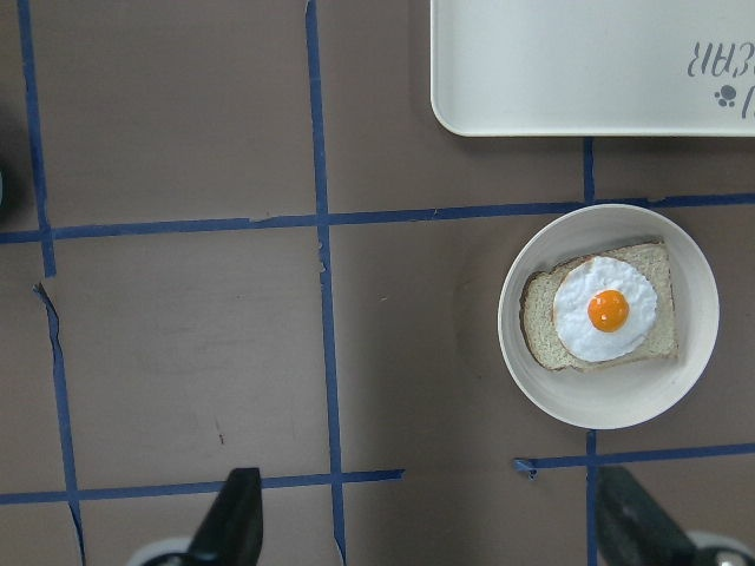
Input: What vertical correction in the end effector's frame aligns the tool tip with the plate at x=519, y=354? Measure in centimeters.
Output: down by 4.1 cm
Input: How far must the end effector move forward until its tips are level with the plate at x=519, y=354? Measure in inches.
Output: about 12.8 in
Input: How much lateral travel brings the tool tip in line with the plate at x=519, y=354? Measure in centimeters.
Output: right by 10.8 cm
